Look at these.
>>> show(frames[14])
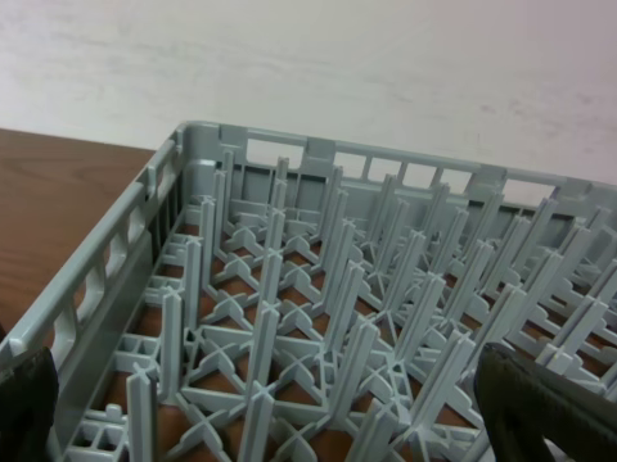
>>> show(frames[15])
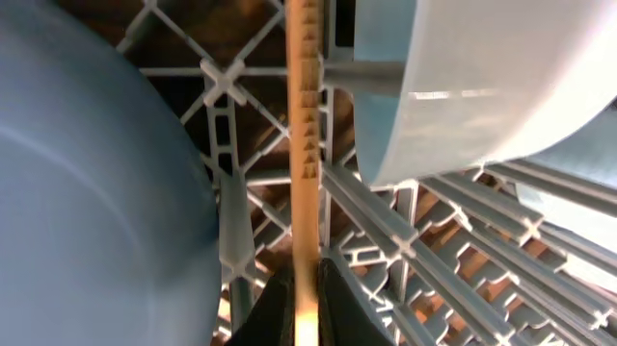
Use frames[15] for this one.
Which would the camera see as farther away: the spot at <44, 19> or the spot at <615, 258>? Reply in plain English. The spot at <615, 258>, I'd say.
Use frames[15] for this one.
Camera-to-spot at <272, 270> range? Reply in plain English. Estimated at 19.8 centimeters.
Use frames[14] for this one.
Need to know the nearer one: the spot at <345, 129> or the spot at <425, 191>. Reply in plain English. The spot at <425, 191>, I think.
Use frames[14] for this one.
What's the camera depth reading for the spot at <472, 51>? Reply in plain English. Roughly 53.9 centimeters from the viewpoint.
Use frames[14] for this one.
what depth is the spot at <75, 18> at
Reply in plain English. Its depth is about 49.2 centimeters.
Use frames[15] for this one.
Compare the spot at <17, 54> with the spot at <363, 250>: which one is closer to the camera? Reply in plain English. the spot at <17, 54>
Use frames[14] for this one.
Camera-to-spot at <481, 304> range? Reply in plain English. About 38.7 centimeters.
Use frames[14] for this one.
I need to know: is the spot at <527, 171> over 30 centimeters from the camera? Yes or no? yes
